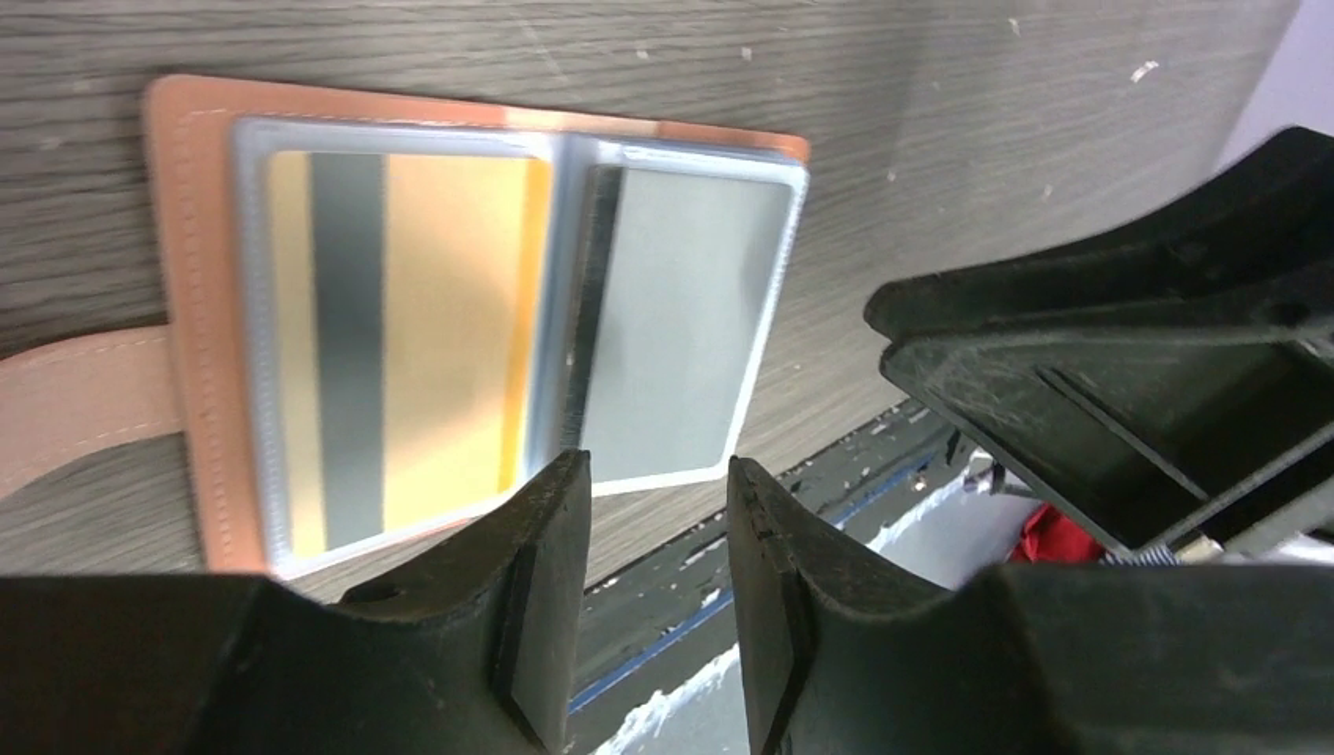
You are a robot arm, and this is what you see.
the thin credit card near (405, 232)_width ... 0.05m
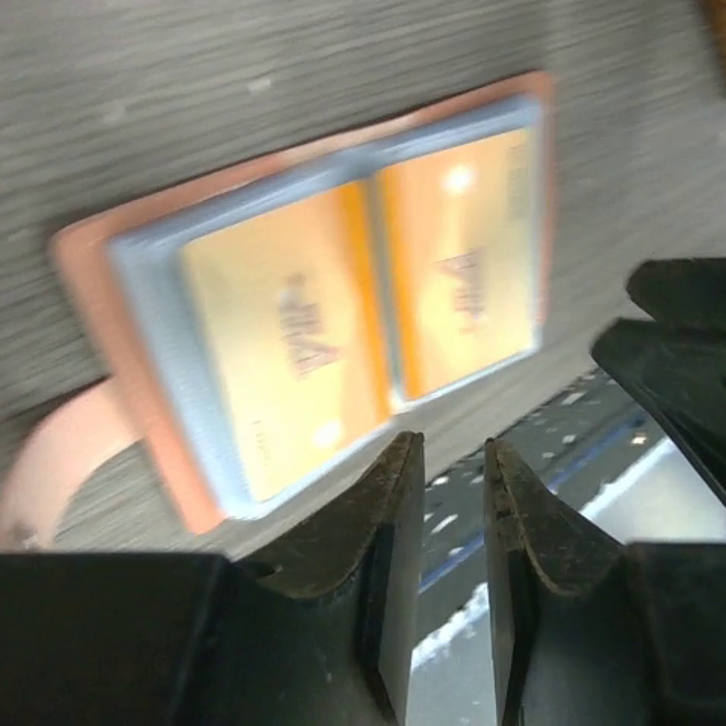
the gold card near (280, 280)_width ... 0.05m
